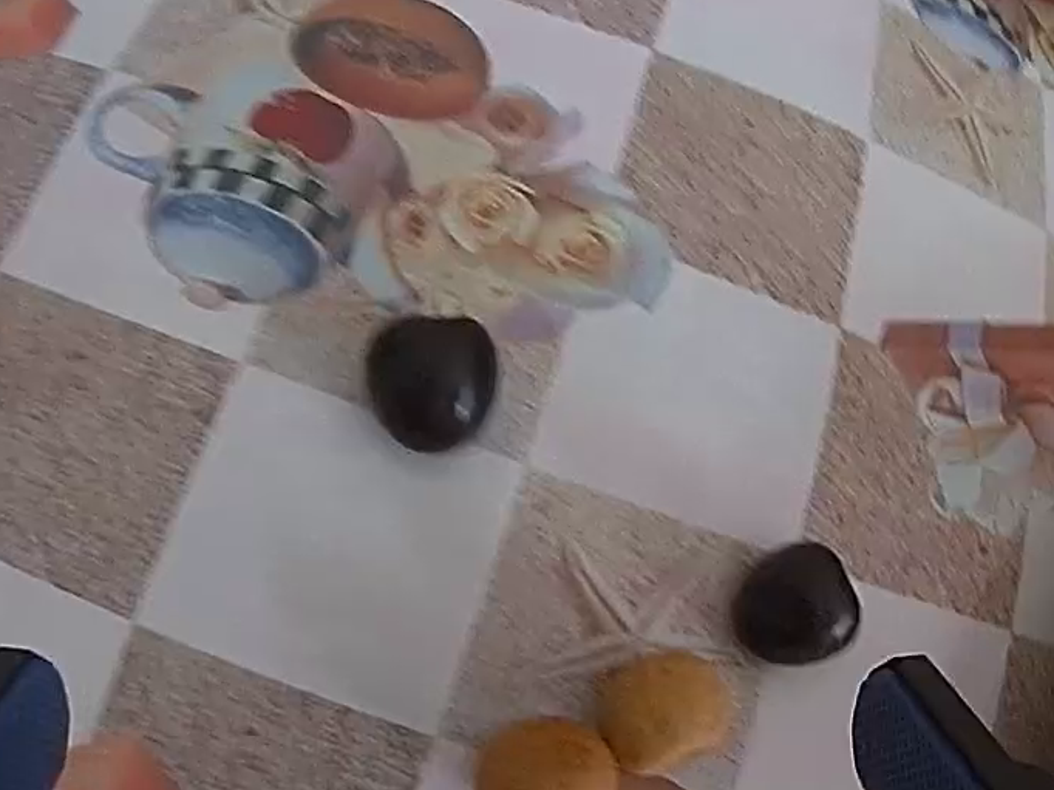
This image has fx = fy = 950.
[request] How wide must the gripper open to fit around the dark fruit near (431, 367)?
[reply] 26 mm, roughly.
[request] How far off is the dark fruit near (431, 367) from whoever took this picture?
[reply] That's 190 mm.
